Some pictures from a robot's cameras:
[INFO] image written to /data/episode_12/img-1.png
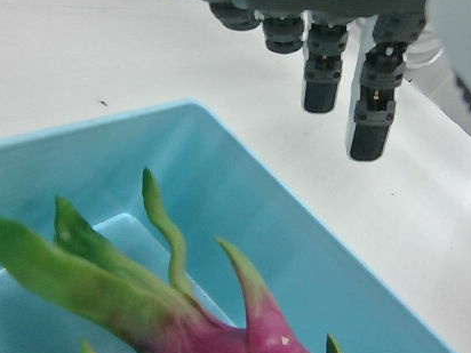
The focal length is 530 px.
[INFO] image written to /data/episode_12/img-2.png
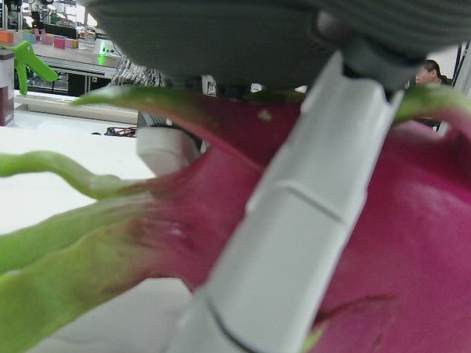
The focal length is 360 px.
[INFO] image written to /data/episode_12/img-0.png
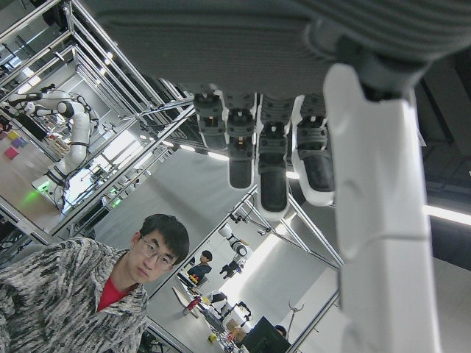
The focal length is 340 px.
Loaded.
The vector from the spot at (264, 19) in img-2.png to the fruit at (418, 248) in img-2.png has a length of 8 centimetres.
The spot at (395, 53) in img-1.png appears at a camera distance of 21 centimetres.
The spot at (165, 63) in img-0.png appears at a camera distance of 11 centimetres.
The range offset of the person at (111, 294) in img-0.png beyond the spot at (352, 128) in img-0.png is 103 centimetres.
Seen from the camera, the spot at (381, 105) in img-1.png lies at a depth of 23 centimetres.
